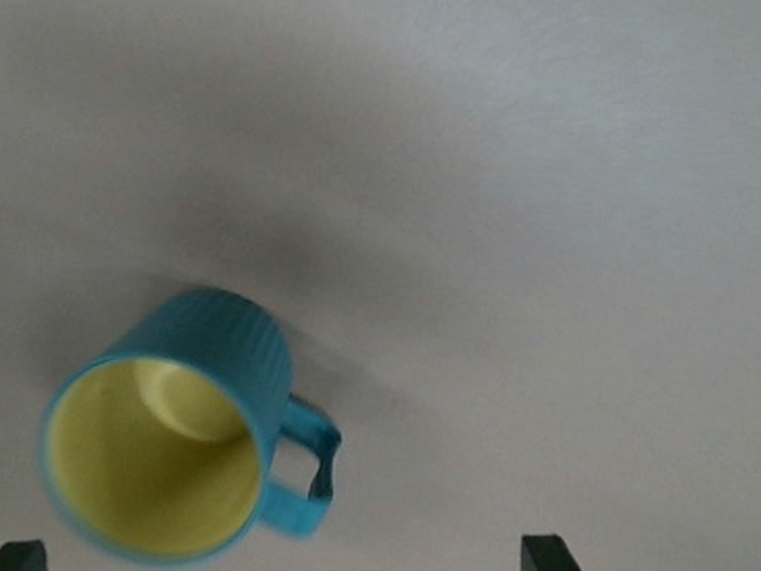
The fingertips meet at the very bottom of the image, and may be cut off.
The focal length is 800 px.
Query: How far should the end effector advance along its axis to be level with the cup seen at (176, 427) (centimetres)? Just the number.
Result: 20.0
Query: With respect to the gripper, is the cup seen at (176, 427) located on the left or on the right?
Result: left
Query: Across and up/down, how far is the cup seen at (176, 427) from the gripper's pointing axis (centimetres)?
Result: left: 6.1; down: 4.0
